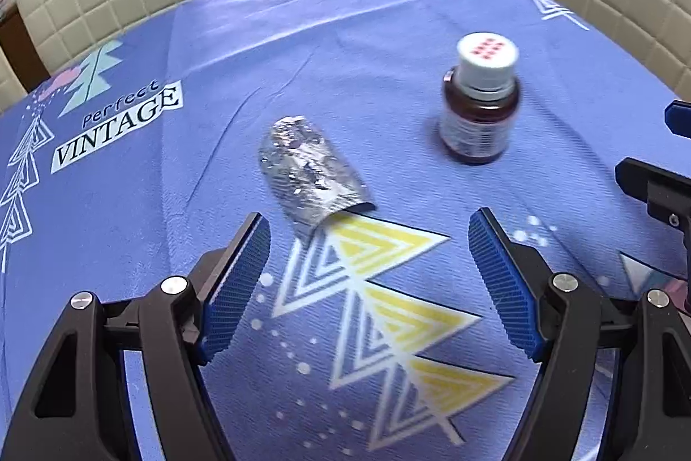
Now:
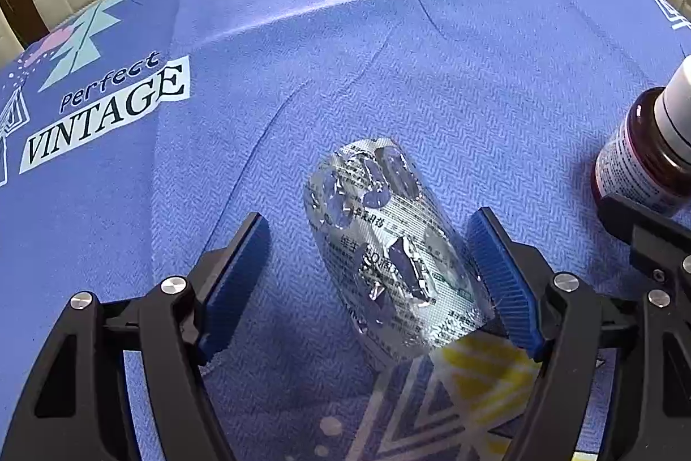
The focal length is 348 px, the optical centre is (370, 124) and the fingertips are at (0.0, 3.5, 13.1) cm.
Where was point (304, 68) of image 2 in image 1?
[256, 80]
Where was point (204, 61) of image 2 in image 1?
[191, 83]
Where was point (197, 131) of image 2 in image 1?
[189, 126]
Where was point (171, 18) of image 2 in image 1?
[164, 57]
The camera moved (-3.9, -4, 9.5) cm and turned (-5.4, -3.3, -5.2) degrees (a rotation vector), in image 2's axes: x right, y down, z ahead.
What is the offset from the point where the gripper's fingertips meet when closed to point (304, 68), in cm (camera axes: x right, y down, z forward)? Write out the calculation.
In image 1: (256, 80)
Lens distortion: too large to triangulate
Depth by eye ≈ 18.5 cm
Right of the camera = (x − centre x) × depth / focal length = (304 − 370) × 18.5 / 348 = -3.5 cm
Down from the camera = (y − centre y) × depth / focal length = (68 − 124) × 18.5 / 348 = -3.0 cm
From the fingertips = (right, down, depth) − fingertips = (-3.5, -3.0, 18.5) − (0.0, 3.5, 13.1) = (-3.5, -6.5, 5.4) cm
If I closed now, would that point be between the fingertips? no
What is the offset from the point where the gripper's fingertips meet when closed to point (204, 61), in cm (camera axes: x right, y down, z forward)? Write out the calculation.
In image 1: (191, 83)
Lens distortion: too large to triangulate
Depth by eye ≈ 19.8 cm
Right of the camera ≈ -10.4 cm
Down from the camera ≈ -3.9 cm
From the fingertips = (right, down, depth) − fingertips = (-10.4, -3.9, 19.8) − (0.0, 3.5, 13.1) = (-10.4, -7.4, 6.7) cm
If I closed now, would that point be between the fingertips? no
